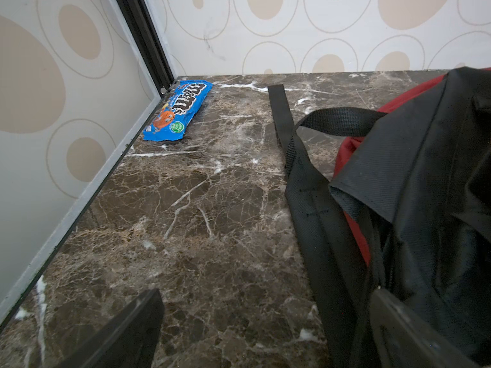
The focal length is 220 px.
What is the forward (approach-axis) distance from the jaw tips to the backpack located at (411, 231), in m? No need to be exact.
0.04 m.
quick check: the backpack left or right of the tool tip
Right.
